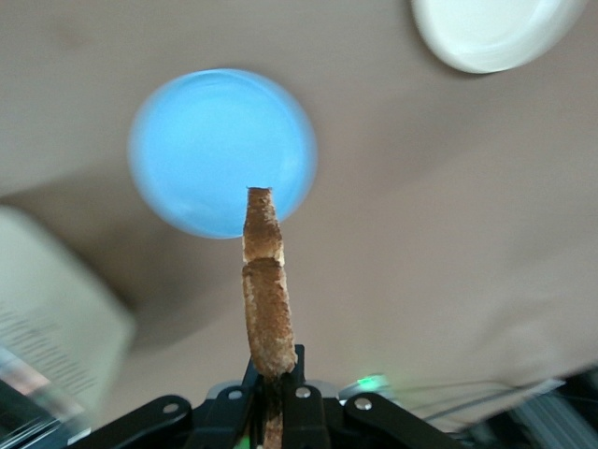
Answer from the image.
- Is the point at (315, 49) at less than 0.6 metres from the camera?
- yes
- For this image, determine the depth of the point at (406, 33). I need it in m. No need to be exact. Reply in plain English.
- The point at (406, 33) sits 0.42 metres from the camera.
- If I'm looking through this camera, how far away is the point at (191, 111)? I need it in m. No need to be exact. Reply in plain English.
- The camera sees the point at (191, 111) at a depth of 0.41 metres.
